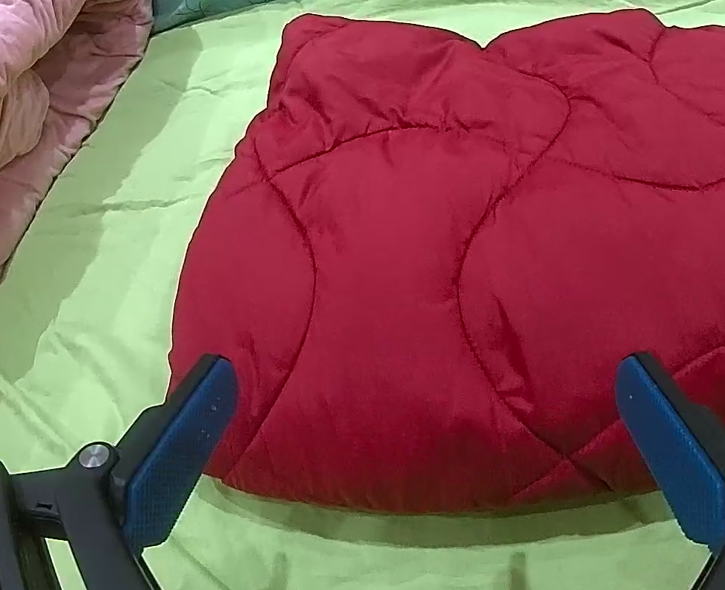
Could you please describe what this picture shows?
A puffy red quilted item lies on a light green sheet between the blue-padded jaws of a gripper, with some pink bedding at the upper left.
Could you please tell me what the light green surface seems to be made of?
Fabric
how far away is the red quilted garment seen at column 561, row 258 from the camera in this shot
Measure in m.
Roughly 0.155 meters.
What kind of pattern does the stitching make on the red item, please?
Curved, wavy lines that cross
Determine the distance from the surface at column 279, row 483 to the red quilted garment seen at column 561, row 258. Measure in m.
Somewhere around 0.143 meters.
